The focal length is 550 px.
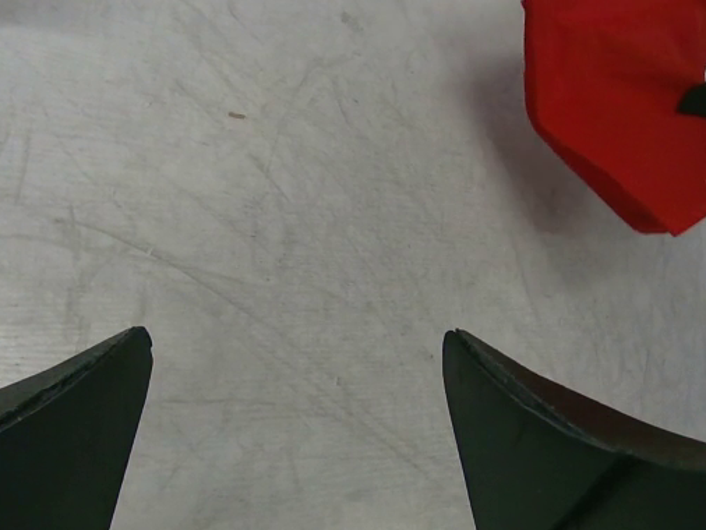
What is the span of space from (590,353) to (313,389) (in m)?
0.241

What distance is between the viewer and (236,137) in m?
0.328

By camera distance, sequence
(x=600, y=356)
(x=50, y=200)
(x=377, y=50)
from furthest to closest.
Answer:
(x=600, y=356)
(x=377, y=50)
(x=50, y=200)

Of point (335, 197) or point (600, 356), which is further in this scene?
point (600, 356)

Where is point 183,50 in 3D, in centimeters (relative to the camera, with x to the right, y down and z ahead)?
(-10.2, -12.9, 32.5)

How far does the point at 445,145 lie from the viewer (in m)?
0.415

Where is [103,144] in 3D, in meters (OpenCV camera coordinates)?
(-0.133, -0.065, 0.286)

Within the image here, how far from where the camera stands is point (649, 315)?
483mm

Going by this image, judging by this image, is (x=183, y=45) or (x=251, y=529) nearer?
(x=251, y=529)

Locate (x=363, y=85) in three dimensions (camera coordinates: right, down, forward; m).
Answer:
(0.007, -0.126, 0.390)

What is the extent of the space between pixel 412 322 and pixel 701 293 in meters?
0.338

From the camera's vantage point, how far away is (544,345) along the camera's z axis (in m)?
0.410

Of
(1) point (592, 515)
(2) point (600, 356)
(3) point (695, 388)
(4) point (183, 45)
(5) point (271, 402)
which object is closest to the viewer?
(1) point (592, 515)

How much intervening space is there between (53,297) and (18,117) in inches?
3.74

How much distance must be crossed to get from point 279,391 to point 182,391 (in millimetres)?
54

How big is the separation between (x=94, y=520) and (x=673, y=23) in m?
0.413

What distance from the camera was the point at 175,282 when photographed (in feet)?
0.936

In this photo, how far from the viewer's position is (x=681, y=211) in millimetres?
334

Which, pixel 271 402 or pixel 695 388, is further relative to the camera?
pixel 695 388

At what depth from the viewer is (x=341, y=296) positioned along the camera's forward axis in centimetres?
33.5

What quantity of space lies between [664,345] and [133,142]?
451 mm

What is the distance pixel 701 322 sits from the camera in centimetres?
51.8

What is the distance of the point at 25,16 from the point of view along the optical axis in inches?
11.11
